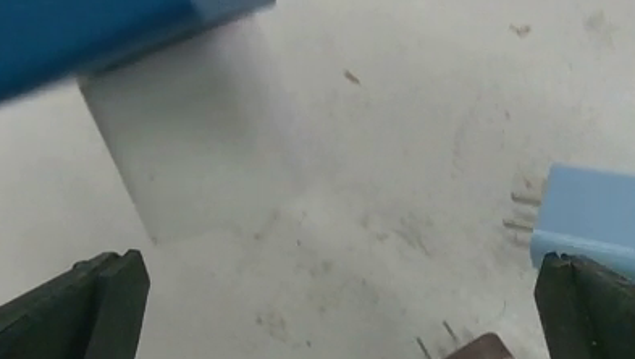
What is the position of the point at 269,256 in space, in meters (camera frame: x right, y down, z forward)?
(-0.023, 0.037, 0.342)

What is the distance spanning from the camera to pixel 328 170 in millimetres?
356

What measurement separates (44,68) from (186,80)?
28 millimetres

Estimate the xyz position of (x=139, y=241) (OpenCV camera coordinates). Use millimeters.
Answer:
(-93, 33, 376)

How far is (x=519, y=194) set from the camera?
30.9cm

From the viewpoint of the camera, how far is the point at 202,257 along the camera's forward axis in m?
0.356

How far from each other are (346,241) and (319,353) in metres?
0.054

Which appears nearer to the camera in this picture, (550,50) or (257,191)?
(257,191)

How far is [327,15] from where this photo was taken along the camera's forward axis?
415 millimetres

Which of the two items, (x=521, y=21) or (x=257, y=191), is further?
(x=521, y=21)

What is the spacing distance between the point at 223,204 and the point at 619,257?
0.547 ft

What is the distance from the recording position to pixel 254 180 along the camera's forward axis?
157 mm

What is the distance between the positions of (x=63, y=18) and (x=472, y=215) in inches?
8.84

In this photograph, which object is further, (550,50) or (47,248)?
(47,248)

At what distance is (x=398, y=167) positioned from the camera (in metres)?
0.342

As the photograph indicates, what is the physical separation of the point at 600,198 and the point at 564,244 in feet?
0.079

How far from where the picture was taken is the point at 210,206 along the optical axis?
15.8 centimetres

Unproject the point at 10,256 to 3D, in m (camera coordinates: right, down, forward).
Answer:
(-0.172, 0.043, 0.404)

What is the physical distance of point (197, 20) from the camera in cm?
12.7

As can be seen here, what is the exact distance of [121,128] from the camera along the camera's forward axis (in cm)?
15.2

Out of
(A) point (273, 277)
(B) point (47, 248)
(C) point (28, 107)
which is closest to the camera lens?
(A) point (273, 277)

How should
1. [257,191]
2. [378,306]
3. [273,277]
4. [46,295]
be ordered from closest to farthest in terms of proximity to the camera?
[46,295] < [257,191] < [378,306] < [273,277]

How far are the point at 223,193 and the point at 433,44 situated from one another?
245 mm
